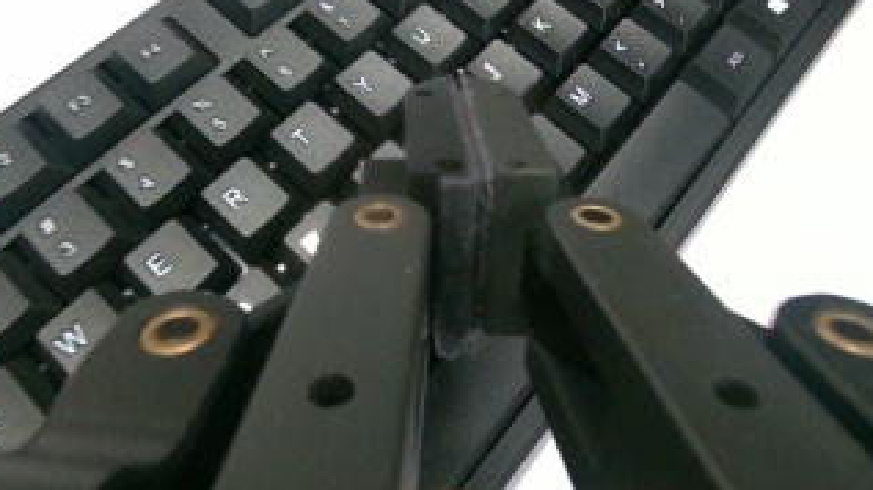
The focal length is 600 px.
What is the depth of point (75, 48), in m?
0.157
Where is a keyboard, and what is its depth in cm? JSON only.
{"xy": [654, 67], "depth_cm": 14.2}
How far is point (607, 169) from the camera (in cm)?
13.2
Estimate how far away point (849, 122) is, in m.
0.163
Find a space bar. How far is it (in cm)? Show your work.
Position in the image: (651, 172)
Endpoints: (632, 136), (690, 183)
Span in the image = sqrt((690 - 632)^2 + (183 - 136)^2) = 75 px
Actual span: about 1.6 cm
Distance from the camera = focal length * actual span / span in the image = 600 * 1.6 / 75 = 12.8 cm
